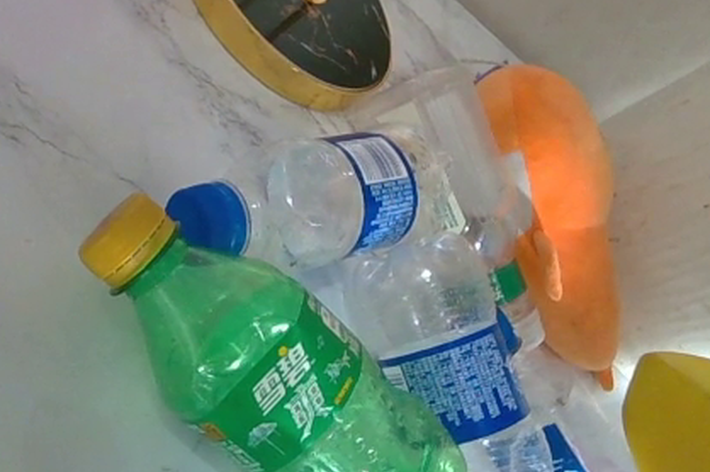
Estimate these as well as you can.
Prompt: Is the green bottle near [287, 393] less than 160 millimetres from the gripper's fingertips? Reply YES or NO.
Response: YES

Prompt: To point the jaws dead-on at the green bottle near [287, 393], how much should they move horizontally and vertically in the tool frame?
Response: left by 1 millimetre, down by 88 millimetres

